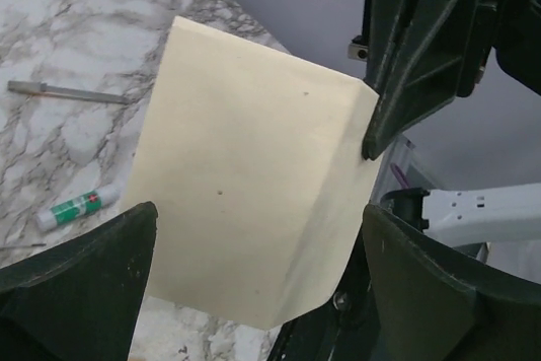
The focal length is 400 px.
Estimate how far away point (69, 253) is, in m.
0.10
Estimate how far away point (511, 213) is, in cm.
42.9
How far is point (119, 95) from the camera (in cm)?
50.8
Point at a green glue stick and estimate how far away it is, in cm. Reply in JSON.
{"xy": [85, 204], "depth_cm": 41.4}
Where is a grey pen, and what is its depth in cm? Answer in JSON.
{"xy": [24, 87], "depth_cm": 43.9}
